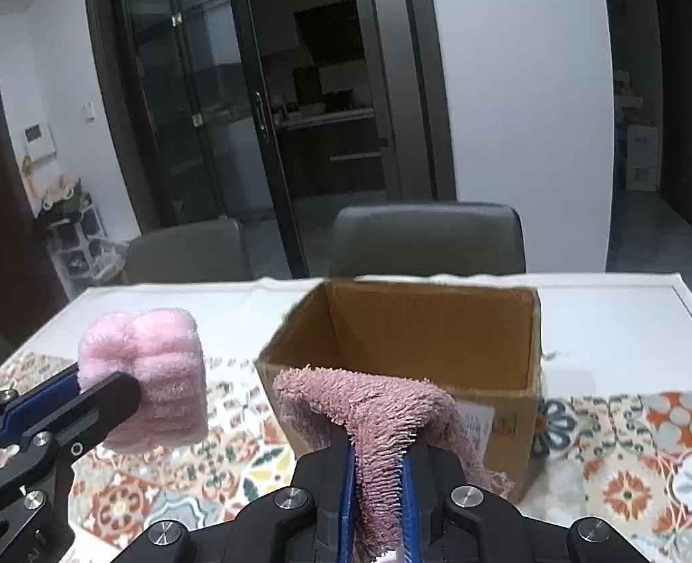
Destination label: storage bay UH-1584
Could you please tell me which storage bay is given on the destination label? Storage bay UH-1584
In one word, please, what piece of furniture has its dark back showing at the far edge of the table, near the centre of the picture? Chair
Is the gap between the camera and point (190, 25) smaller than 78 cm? No
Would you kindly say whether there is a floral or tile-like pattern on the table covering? Yes, part of the table covering has a colourful floral, tile-like pattern.
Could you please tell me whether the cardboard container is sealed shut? No, its top is open.
